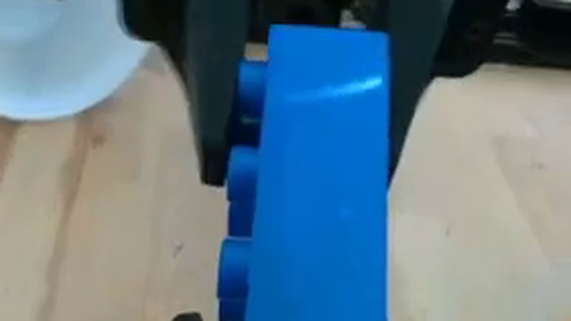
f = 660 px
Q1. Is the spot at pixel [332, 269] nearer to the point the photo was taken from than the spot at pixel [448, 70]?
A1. Yes.

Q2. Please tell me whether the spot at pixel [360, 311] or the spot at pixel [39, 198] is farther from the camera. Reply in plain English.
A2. Looks like the spot at pixel [39, 198].

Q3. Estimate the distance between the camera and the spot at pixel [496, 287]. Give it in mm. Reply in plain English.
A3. 372 mm.

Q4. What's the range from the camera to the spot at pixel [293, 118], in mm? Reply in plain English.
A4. Somewhere near 100 mm.

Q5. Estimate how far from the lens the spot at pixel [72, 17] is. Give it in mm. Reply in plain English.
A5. Close to 475 mm.

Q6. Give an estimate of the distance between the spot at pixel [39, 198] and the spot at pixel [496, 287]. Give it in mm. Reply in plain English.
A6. About 266 mm.

